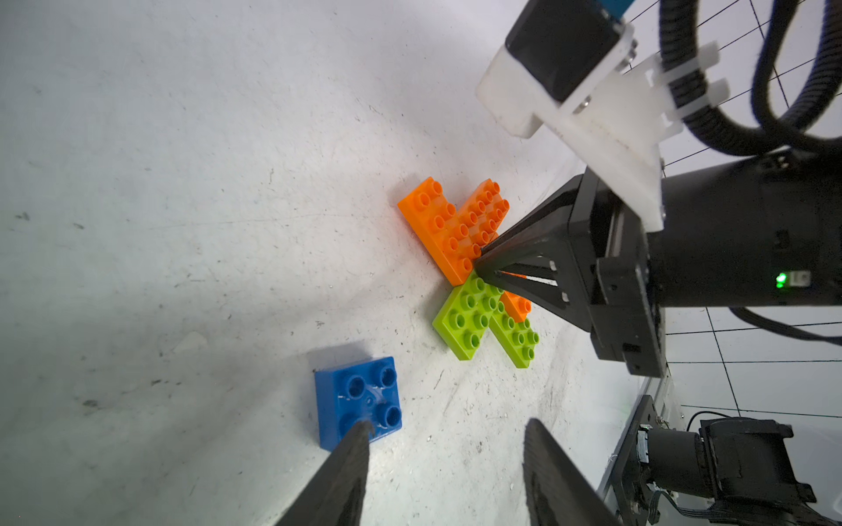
Is it the lime-green brick at (460, 324) or the blue brick at (358, 388) that's closer to the camera?

the blue brick

How wide must the gripper open to fit around the lime-green brick at (460, 324)? Roughly is fine.

32 mm

How long is the lime-green brick at (460, 324) in actual size? Roughly is fine.

48 mm

Distance from the blue brick at (358, 388) to the lime-green brick at (460, 324)? Roughly is fine.

77 mm

